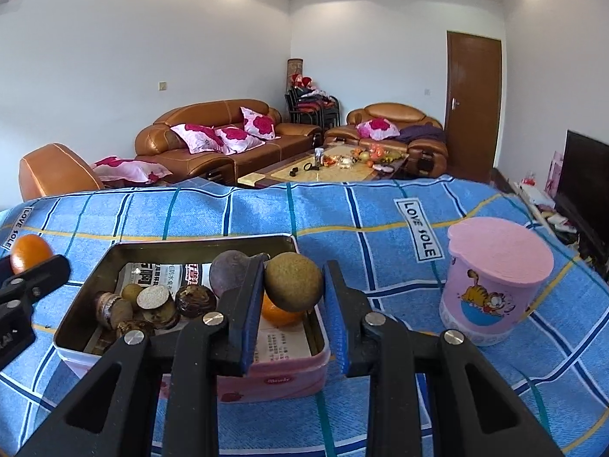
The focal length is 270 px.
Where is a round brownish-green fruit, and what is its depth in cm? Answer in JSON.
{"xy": [293, 282], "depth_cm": 10.8}
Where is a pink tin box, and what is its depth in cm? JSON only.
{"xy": [274, 380], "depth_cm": 13.1}
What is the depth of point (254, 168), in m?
2.347
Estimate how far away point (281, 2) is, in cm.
355.4
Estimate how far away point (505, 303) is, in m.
0.135
